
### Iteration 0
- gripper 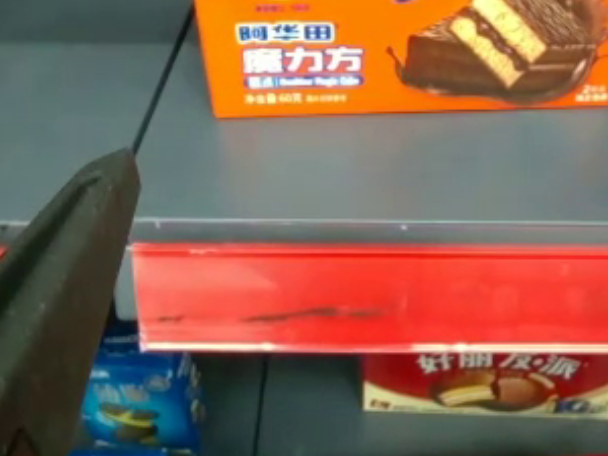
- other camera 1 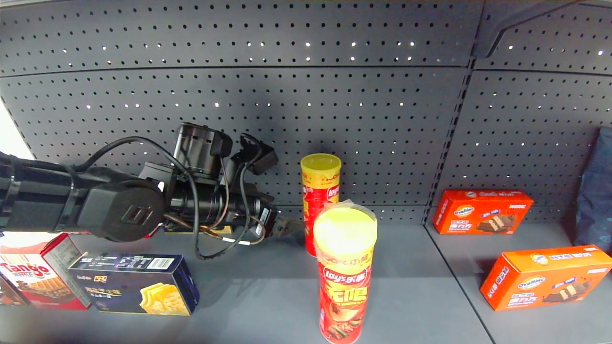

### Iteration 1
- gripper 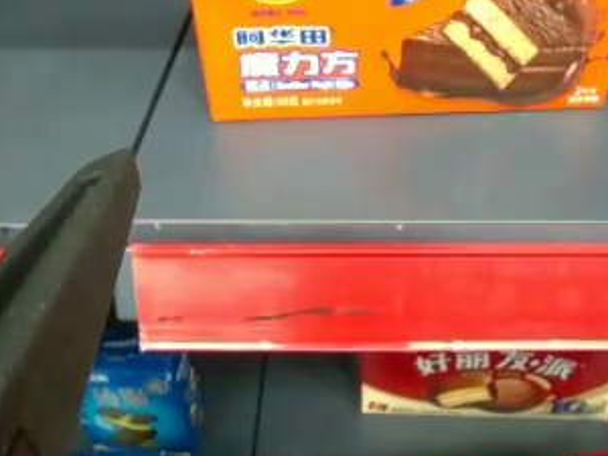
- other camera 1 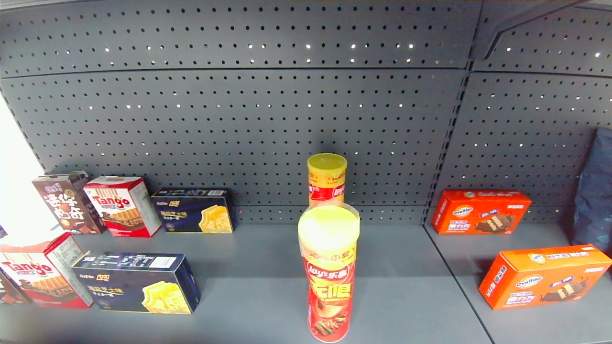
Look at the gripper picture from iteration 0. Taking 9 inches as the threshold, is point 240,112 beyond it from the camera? Yep.
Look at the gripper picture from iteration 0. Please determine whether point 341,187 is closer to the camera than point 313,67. Yep.
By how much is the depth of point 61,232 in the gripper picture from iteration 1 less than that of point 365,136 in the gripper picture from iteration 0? 8.0 inches.
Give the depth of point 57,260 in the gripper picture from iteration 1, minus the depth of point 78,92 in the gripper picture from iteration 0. -9.3 inches.
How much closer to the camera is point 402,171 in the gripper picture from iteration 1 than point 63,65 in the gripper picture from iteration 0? 2.4 inches.
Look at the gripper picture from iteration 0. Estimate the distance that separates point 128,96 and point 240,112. About 2.3 inches.
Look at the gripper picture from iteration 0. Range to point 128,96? About 13.0 inches.
